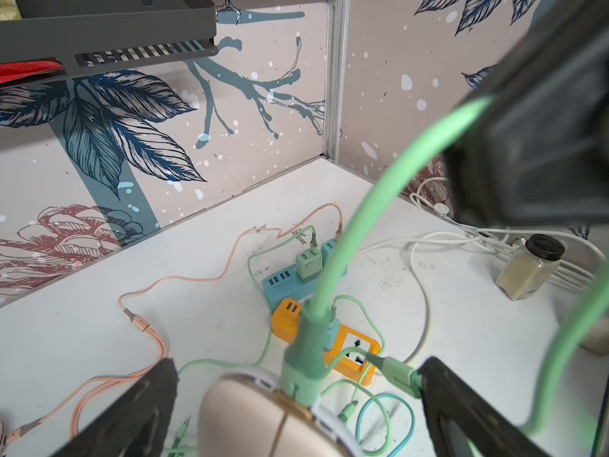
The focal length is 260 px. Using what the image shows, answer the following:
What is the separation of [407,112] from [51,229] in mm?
802

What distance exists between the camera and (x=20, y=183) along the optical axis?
0.42 meters

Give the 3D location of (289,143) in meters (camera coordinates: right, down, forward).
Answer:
(-0.045, -0.243, 0.778)

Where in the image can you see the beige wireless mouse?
(270,419)

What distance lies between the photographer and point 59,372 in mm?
363

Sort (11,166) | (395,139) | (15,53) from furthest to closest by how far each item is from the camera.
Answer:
1. (395,139)
2. (11,166)
3. (15,53)

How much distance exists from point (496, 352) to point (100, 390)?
0.56 meters

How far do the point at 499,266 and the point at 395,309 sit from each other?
24.1 centimetres

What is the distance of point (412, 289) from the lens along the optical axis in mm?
467

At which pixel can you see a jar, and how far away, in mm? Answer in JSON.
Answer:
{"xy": [530, 269], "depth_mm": 411}

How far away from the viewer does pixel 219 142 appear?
2.065ft

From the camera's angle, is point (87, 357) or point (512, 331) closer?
point (87, 357)

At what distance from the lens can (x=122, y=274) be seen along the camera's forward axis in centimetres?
49.0

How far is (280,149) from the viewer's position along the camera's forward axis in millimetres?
764

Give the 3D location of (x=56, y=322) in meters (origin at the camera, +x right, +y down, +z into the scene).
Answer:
(-0.413, 0.146, 0.418)

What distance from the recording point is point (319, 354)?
2.88 inches

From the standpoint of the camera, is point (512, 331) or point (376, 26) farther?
point (376, 26)

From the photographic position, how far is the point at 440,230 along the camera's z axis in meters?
0.58

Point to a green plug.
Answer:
[304,355]

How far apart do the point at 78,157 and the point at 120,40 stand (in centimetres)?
26.0
